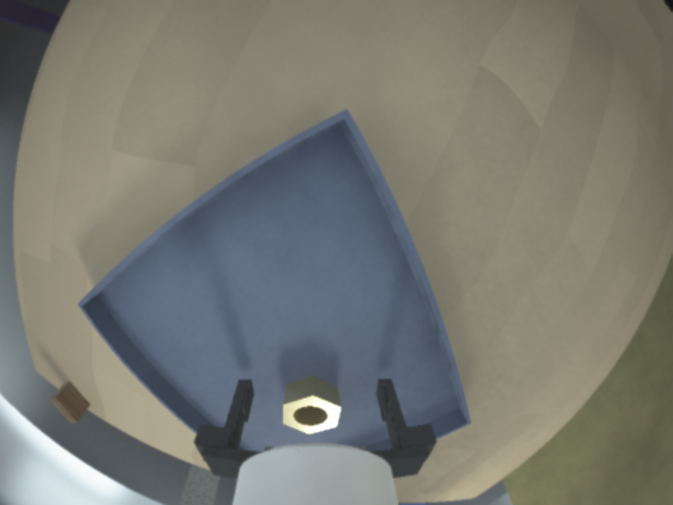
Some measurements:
To be level with pixel (251, 126), the gripper must still advance one centimetre.
Between the tray at (286, 299) and the block at (70, 403), the end-of-arm tool is nearest to the tray.
Measured at the fingertips, my distance to the nut at (311, 394) is one centimetre.
The side offset from the fingertips to pixel (77, 125) works out to fourteen centimetres to the left.
The forward distance from the fingertips along the approach axis to pixel (77, 125) is one centimetre.
Looking down the gripper's axis, the fingertips are behind pixel (60, 187) by one centimetre.
The lateral correction needed for pixel (60, 187) is to the left.
